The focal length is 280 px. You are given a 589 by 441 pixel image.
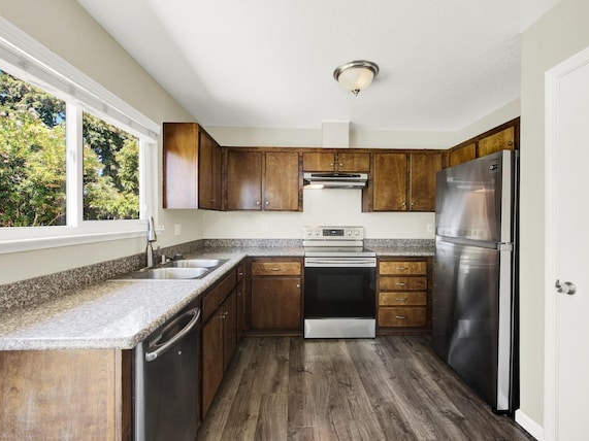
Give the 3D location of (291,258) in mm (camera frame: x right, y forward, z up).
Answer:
(-25, 2980, -405)

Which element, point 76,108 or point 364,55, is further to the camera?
point 364,55

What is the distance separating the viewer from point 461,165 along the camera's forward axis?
6.91 feet

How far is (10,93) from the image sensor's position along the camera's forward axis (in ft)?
4.02

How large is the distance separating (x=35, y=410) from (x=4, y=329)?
29cm

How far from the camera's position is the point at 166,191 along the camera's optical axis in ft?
8.07

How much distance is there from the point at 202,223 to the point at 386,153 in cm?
241

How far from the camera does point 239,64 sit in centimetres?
208

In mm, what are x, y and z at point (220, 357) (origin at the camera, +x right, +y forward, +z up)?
(-517, 1973, -963)

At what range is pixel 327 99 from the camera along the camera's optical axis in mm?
2656

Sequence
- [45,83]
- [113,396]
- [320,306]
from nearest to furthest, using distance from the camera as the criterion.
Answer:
[113,396] < [45,83] < [320,306]

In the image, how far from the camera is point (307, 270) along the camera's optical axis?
2.95 meters

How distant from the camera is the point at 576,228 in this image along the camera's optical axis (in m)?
1.32

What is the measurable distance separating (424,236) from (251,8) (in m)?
3.12

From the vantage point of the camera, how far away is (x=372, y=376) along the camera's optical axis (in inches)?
87.9

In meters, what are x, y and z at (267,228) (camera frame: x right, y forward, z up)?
(-0.33, 3.53, -0.10)

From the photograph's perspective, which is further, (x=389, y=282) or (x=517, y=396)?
(x=389, y=282)

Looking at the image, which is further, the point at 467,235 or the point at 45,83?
the point at 467,235

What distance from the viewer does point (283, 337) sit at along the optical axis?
299 centimetres

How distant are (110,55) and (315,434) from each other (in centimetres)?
263

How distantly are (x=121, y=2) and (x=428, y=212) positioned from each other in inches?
135

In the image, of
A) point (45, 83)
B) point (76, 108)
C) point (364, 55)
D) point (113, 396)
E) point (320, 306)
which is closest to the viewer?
point (113, 396)

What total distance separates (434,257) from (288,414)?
1.82 m
